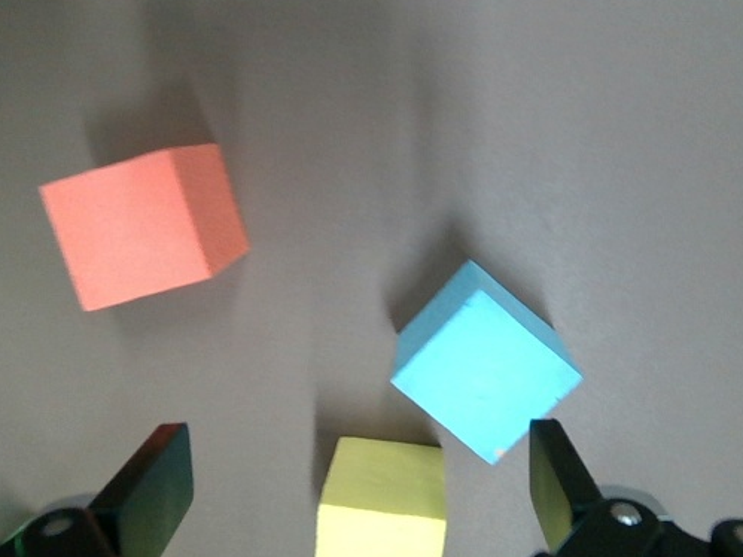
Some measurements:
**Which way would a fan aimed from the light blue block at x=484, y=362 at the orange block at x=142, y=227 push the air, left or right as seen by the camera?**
Left

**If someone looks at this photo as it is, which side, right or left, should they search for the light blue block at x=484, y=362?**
Right

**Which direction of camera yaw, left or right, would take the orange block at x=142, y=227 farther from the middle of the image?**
Right

